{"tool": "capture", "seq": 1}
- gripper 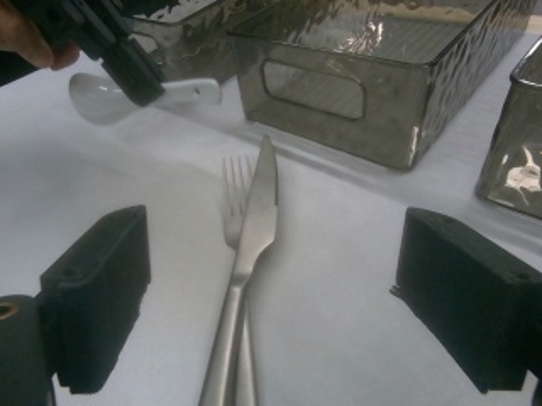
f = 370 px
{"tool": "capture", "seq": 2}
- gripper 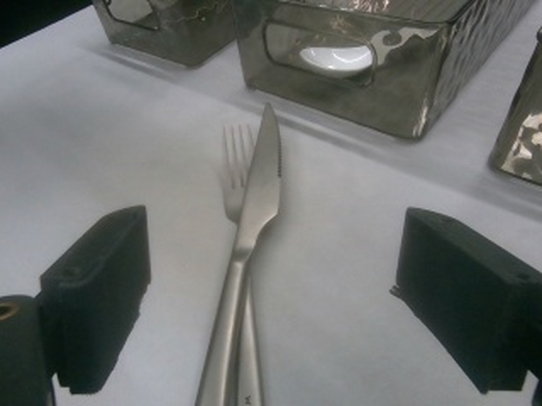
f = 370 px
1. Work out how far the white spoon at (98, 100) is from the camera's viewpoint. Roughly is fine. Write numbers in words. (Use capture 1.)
two hundred seventy-four millimetres
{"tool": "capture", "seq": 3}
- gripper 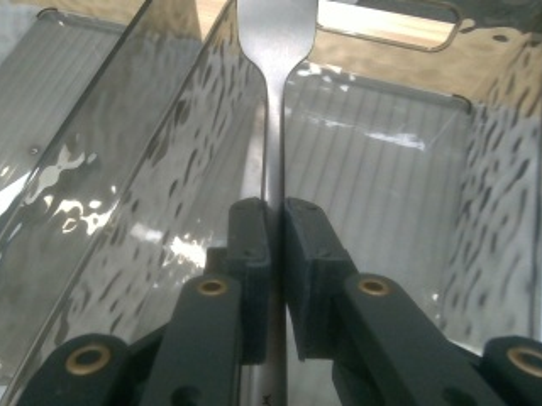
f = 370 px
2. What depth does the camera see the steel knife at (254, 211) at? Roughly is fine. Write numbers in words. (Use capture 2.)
two hundred millimetres
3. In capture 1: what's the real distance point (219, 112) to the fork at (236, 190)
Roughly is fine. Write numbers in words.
one hundred twelve millimetres
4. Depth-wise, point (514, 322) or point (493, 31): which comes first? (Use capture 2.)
point (514, 322)
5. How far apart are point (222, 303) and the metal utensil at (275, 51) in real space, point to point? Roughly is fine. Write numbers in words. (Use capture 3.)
sixty-one millimetres
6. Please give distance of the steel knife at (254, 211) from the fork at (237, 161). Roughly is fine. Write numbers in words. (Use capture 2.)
sixty-three millimetres
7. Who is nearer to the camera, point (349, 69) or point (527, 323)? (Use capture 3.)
point (527, 323)
